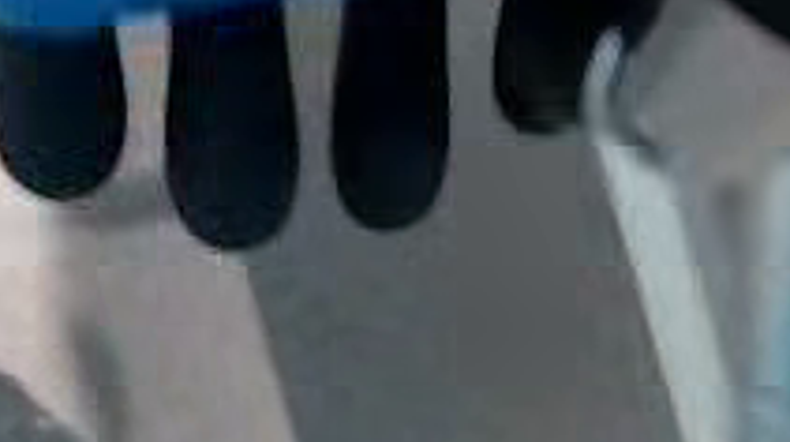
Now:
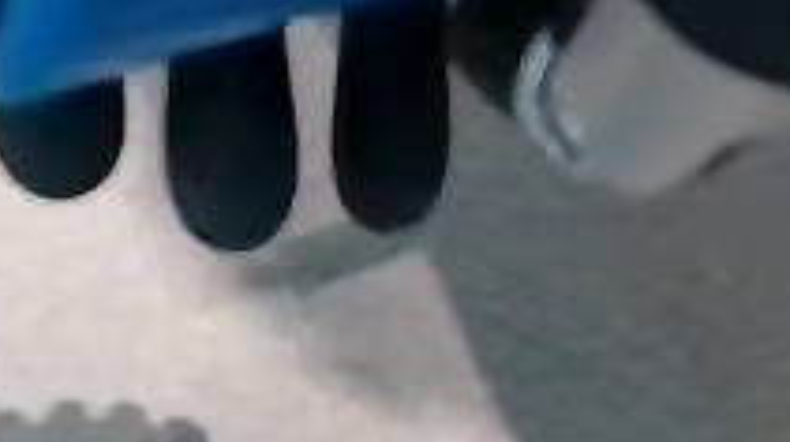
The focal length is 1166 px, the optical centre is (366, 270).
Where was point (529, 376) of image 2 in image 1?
[306, 343]
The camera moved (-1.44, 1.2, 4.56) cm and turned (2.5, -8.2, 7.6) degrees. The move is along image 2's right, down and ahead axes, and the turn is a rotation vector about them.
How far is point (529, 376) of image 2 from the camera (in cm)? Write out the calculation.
In image 1: (306, 343)
Lens distortion: small
With the camera's turn undone = (306, 343) rotated by (-2.5, 8.2, -7.6) degrees = (487, 391)
Shift in x = 487 - 529 = -42 px
Pixels from centre = 487 - 366 = 121 px
Depth = (focal length * move right - pixels from centre * move ahead) / shift = (1166 * (-1.44) - 121 * 4.56) / (-42) = (-1679.04 - 551.76) / (-42) = -2230.8 / (-42) = 53.1 cm
